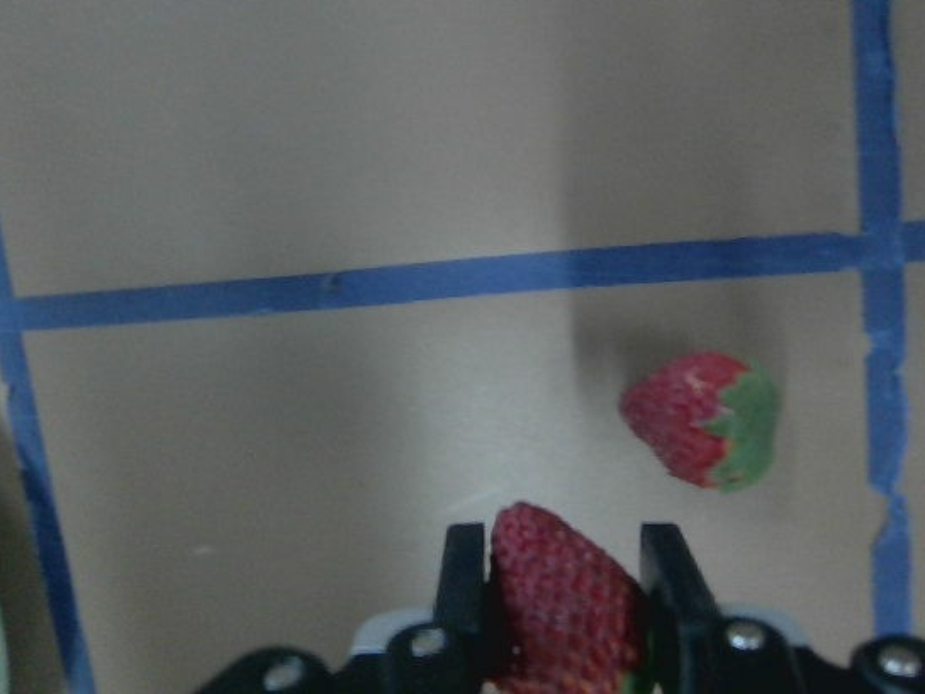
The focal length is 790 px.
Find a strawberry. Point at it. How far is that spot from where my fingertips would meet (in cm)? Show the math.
Where the fingertips would meet: at (562, 573), depth ~ 16.0 cm
Strawberry: at (706, 409), depth ~ 17.3 cm
Forward = object depth - fingertip depth = 17.3 - 16.0 = 1.3 cm
Right of the fingertips ~ 3.3 cm
Down from the fingertips ~ -3.1 cm
Total distance = sqrt(forward**2 + right**2 + down**2) = sqrt(1.3**2 + 3.3**2 + (-3.1)**2) = 4.7 cm
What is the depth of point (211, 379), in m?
0.220
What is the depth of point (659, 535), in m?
0.151
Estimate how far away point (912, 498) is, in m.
0.198
